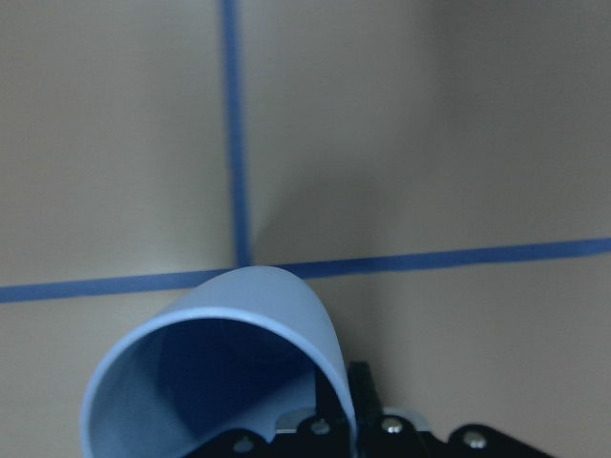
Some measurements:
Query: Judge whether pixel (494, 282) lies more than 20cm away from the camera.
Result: yes
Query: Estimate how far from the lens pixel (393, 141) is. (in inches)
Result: around 9.9in
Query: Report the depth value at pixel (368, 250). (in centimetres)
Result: around 25.9cm
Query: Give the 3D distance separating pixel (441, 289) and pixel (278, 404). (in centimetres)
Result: around 11.7cm
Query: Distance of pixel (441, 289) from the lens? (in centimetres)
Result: around 26.0cm
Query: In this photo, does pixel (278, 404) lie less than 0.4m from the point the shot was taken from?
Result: yes
